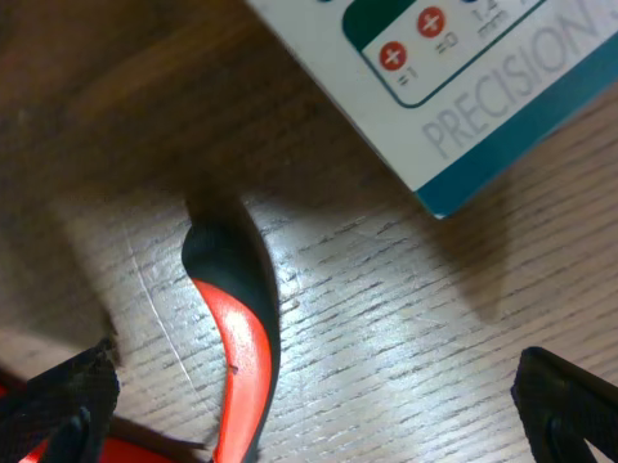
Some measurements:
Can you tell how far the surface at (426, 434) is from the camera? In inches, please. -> 4.8 inches.
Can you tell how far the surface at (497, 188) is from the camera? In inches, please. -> 3.5 inches.
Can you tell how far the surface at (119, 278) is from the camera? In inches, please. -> 3.6 inches.
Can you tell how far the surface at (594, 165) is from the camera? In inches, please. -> 3.5 inches.
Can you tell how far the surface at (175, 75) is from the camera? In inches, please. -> 3.0 inches.
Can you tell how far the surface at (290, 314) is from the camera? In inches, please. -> 3.9 inches.
